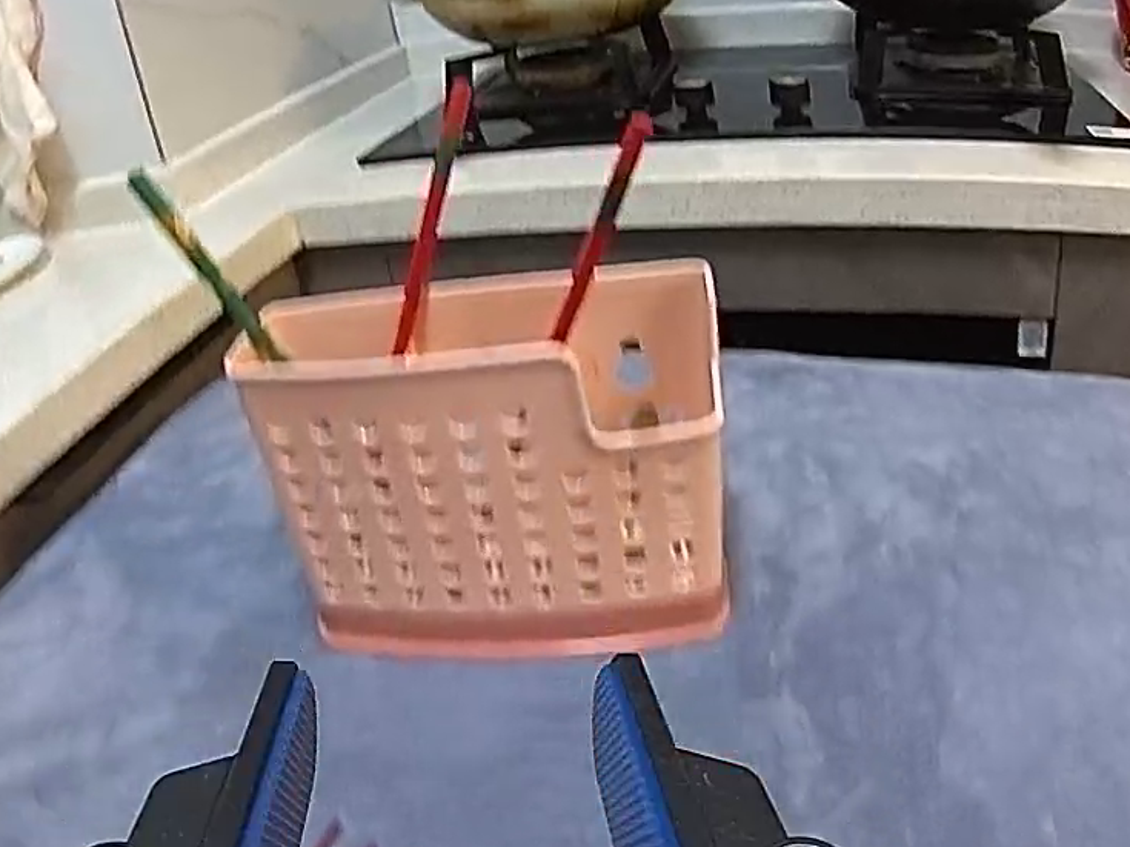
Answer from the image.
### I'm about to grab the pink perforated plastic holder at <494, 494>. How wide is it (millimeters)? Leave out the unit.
179

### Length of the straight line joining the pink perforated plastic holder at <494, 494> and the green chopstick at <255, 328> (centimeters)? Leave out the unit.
11.9

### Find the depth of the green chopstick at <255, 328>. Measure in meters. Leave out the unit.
0.384

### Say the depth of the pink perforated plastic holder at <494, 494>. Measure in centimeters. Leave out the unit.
36.5

